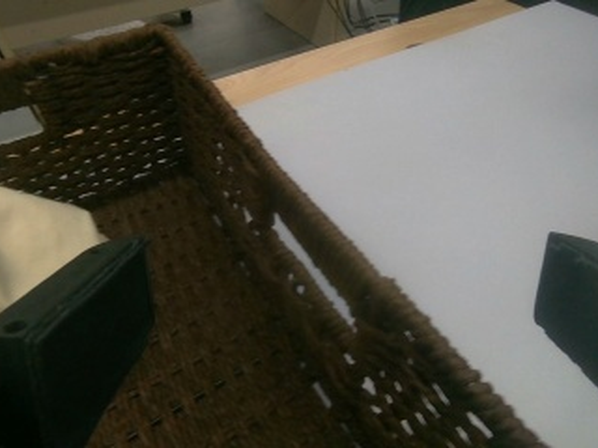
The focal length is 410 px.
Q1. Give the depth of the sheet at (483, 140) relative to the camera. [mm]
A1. 379 mm.

